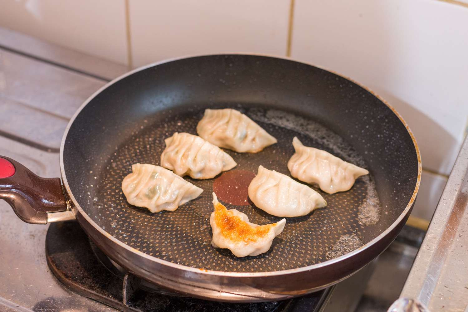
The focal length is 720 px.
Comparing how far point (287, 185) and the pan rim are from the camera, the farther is point (287, 185).
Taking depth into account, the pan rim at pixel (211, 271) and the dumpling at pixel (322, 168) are 7.4 in apart.
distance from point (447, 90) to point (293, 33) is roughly 6.3 in
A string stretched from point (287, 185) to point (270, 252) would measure 2.9 in.
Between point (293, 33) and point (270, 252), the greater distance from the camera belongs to point (293, 33).
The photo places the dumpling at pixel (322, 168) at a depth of 26.0 in.
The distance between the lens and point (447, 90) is 26.7 in.
